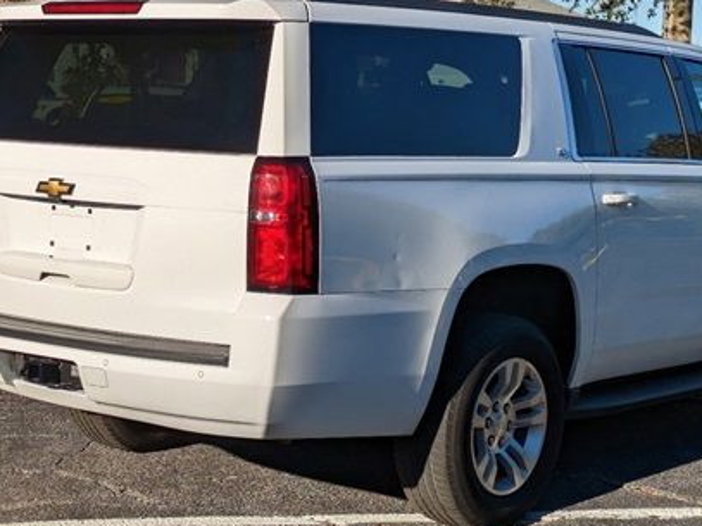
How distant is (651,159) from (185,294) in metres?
2.31

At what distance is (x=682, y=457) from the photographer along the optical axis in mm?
6046

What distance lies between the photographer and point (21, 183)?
15.4ft

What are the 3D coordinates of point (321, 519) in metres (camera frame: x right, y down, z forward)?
(-0.11, 0.96, 5.00)

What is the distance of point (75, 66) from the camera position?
16.3ft

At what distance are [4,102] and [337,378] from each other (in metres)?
1.75

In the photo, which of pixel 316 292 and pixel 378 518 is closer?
pixel 316 292

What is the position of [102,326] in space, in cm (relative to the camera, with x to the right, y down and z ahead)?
(-83, 21, 450)

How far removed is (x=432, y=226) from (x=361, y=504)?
1.27 meters

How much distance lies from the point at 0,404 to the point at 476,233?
9.93 feet

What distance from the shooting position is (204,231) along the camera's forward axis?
4275 millimetres

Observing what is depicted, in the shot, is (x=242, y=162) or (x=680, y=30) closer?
(x=242, y=162)

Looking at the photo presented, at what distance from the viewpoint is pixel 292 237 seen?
4.19m

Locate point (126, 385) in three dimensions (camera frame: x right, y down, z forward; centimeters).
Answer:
(-73, 40, 439)

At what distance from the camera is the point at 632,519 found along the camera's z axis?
16.7 ft

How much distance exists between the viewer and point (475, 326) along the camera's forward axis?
4827 millimetres

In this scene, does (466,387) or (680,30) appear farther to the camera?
(680,30)

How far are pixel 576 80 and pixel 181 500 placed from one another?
2300mm

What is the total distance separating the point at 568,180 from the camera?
513cm

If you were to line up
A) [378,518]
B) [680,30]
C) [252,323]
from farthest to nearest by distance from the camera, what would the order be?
[680,30]
[378,518]
[252,323]

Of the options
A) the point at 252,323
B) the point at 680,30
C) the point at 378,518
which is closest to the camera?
the point at 252,323

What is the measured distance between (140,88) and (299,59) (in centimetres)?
62

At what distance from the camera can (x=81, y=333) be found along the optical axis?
4.56 metres
